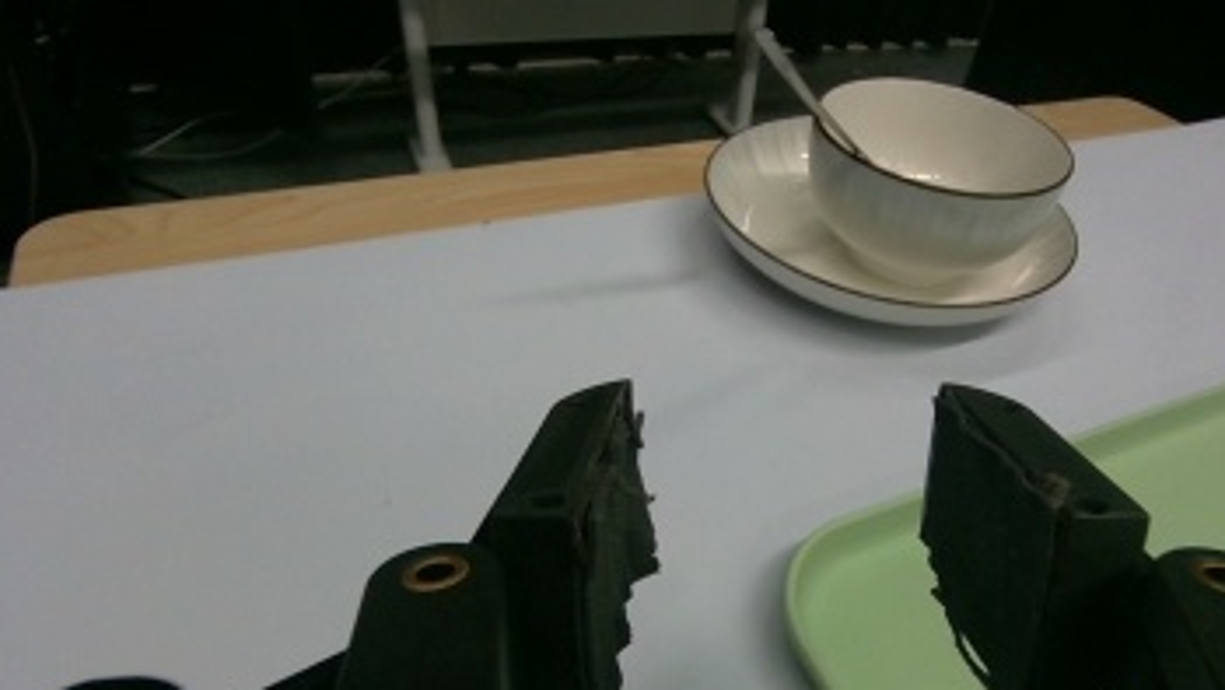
Is the bowl small enough across to fit a 260 mm opening? True or false? true
From the saucer near (757, 187), how far is the bowl near (932, 208)? Give it in millimetres. A rough figure will do. Number only. 127
Checking: how far is the bowl from my camera right now? Give it in millimetres. A rough figure will do. Number only. 299
From this vantage point, how far off is the saucer? Give it in millimetres. A rough figure will do. Number only. 403
